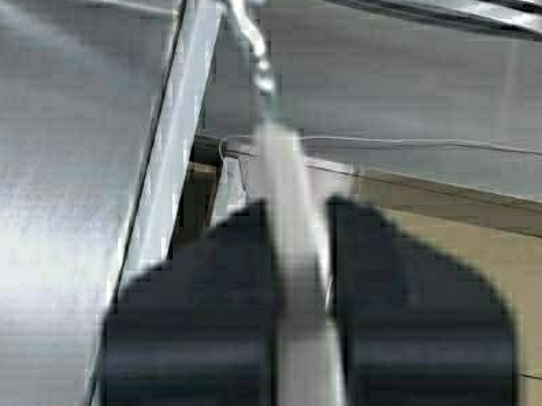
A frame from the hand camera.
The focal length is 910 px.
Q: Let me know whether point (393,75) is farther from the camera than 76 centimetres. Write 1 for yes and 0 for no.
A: 1
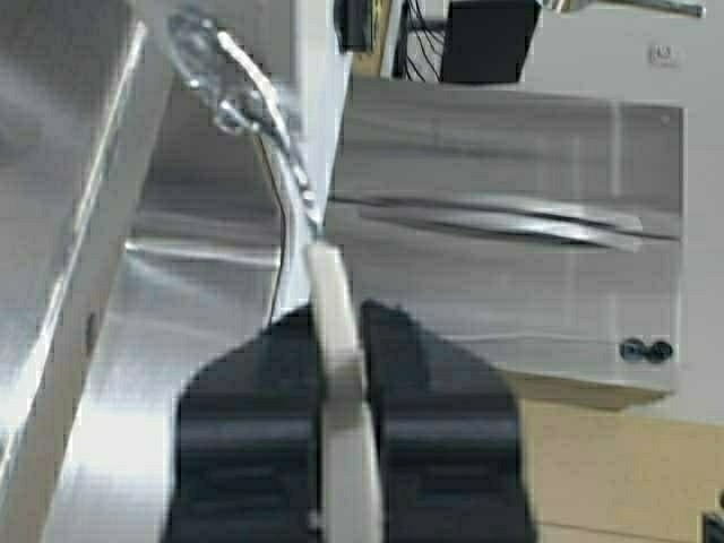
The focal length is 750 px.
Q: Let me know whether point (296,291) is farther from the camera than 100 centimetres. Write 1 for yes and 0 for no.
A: 0
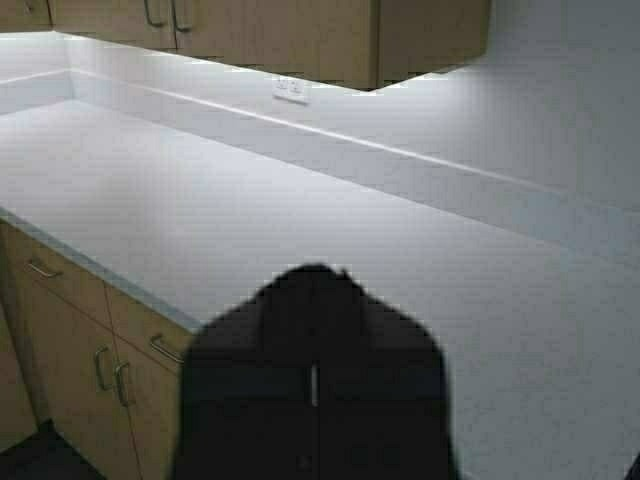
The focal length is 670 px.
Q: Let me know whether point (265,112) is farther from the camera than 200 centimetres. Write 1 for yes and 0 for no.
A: 0
